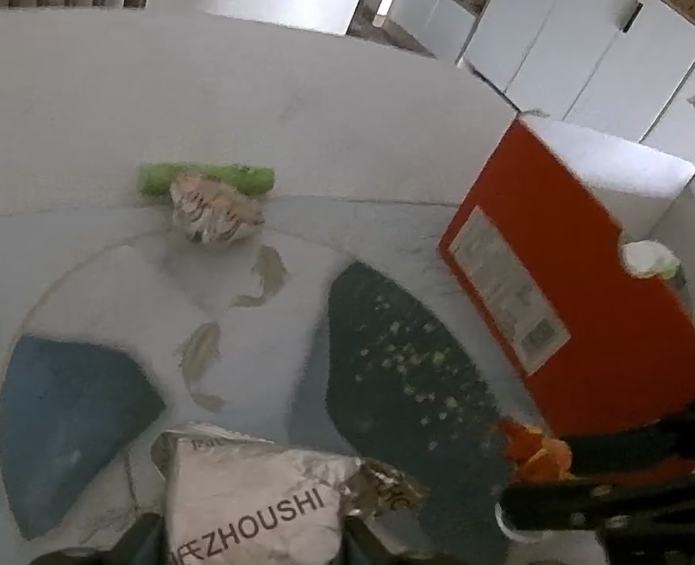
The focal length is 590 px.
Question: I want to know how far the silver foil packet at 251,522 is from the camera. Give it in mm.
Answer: 118 millimetres

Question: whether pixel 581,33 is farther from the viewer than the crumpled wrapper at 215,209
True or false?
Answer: true

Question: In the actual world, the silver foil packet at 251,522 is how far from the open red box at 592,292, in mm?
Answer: 213 millimetres

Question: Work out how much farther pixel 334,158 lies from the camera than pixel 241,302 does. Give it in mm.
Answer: 134 millimetres

